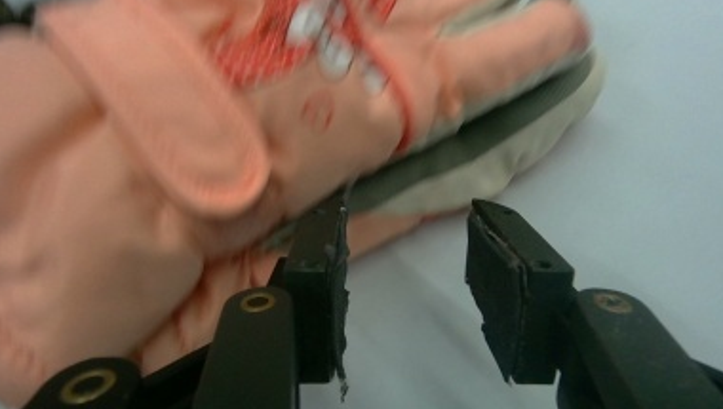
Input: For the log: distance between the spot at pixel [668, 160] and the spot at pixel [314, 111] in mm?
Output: 138 millimeters
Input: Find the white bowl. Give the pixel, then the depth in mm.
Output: White bowl not visible
